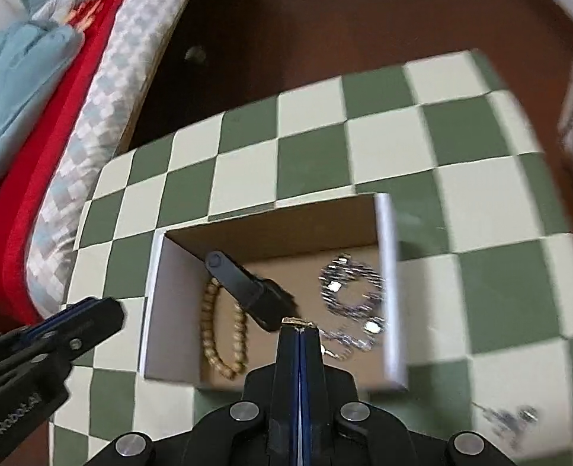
the surface at (393,125) z-depth ... 13 in
the box near (390,257) z-depth ... 8 in
the surface at (326,249) z-depth ... 12 in
the surface at (490,101) z-depth ... 12 in
the surface at (487,220) z-depth ... 10 in
the surface at (237,198) z-depth ... 14 in
